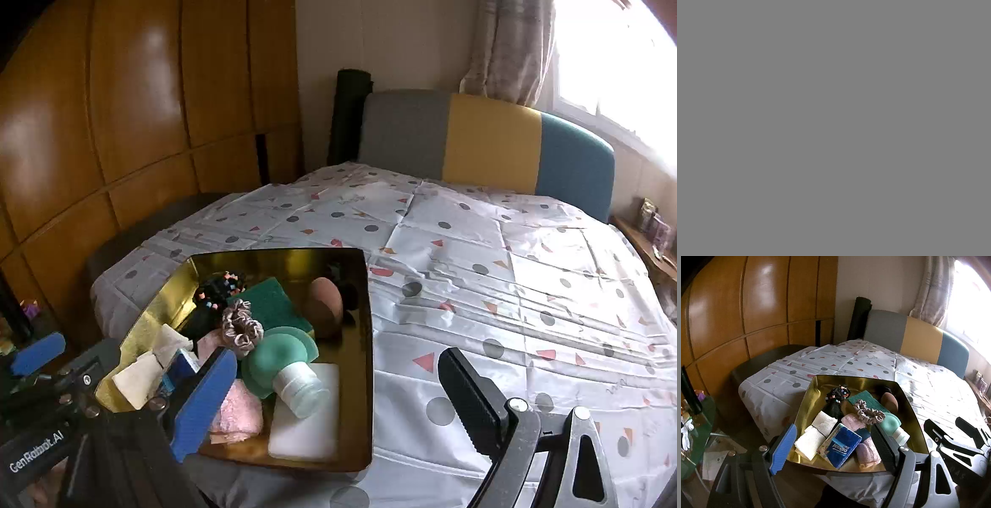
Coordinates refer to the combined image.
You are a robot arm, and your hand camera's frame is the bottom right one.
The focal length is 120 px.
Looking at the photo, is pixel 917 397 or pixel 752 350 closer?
pixel 917 397

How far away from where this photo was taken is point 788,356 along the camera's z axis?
61.9 centimetres

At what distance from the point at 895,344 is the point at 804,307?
2.982 ft

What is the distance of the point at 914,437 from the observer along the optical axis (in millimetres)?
219

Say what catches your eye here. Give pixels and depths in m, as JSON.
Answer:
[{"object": "beige satin scrunchie", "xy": [868, 412], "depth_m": 0.249}, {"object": "blue tempo tissue pack", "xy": [844, 444], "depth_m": 0.195}]

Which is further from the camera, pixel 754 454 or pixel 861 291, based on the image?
pixel 861 291

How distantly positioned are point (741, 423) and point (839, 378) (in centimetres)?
86.7

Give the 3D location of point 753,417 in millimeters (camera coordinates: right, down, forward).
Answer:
(-263, 87, 324)

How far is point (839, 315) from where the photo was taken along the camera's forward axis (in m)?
1.332

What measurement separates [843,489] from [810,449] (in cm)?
10.9

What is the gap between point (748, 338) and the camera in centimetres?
59.1

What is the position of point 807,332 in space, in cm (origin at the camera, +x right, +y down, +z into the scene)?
(-25.7, -59.0, 108.2)

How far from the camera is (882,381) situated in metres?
0.363

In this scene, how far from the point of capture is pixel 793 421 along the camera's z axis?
288mm

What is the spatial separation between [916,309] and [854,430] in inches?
51.91

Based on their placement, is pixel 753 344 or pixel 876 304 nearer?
pixel 753 344

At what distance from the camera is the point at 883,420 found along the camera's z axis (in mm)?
226

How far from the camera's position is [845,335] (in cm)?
145.1
